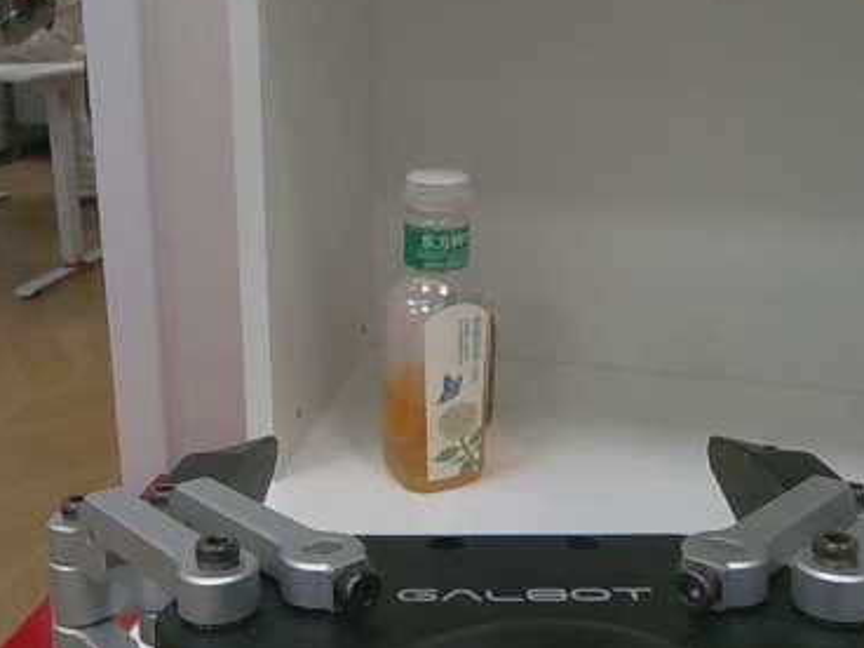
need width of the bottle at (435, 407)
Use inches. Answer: About 2.6 inches
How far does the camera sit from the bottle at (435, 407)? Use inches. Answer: About 22.7 inches
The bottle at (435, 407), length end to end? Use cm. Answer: About 20.5 centimeters
